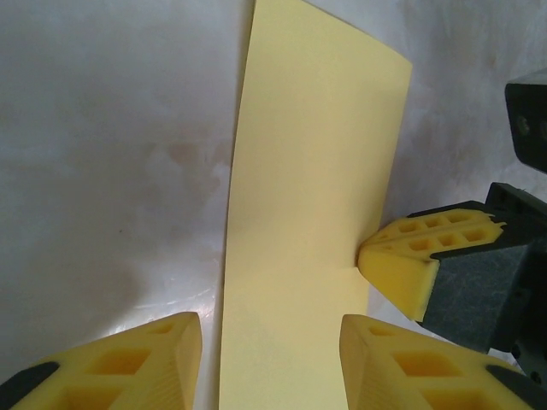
Q1. How far should the hand move laterally to line up with the yellow paper near (326, 87)? Write numbers in words.
A1. right one inch

Q2. The yellow paper near (326, 87): how far in front of the fingers, along the direction the hand points? Write numbers in words.
A2. three inches

Q3. Using the camera on my hand, how far up or down is the yellow paper near (326, 87) from where I point? Write numbers in words.
A3. up two inches

